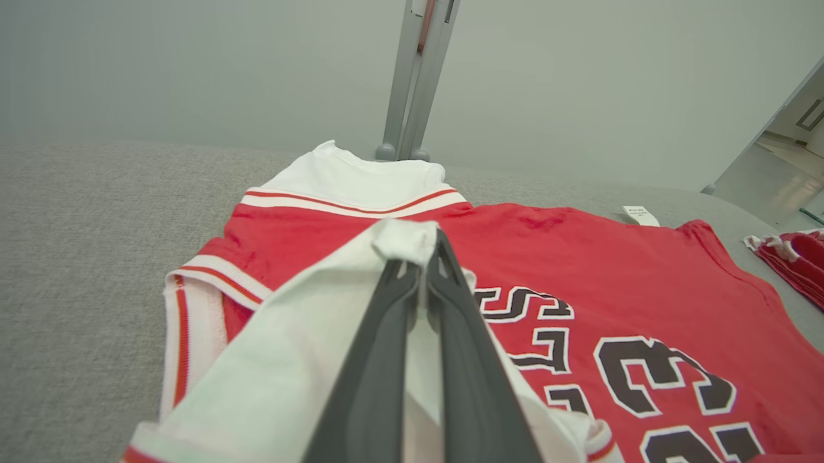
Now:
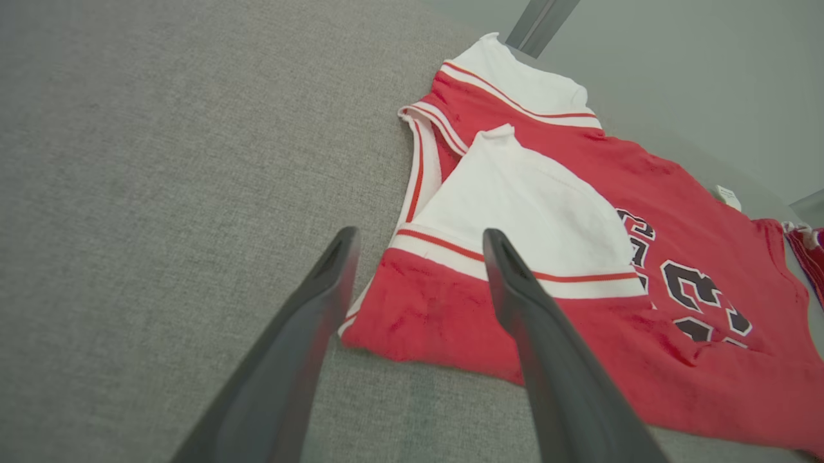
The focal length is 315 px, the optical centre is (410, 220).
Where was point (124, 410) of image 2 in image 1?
out of view
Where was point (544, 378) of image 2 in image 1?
on the gripper
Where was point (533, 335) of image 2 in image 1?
on the gripper
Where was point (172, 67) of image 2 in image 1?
out of view
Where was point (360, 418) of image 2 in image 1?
out of view
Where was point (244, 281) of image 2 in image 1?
out of view
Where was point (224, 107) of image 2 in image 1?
out of view
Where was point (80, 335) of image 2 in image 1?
out of view
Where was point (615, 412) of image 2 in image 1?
on the gripper
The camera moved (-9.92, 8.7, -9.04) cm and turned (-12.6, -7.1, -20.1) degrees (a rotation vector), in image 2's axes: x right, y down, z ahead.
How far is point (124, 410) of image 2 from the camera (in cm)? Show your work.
In image 1: out of view, so can't triangulate
Estimated depth ≈ 11.0 cm
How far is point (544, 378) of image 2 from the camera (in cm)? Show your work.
In image 1: it moves with the camera, so can't triangulate
Estimated depth ≈ 6.3 cm
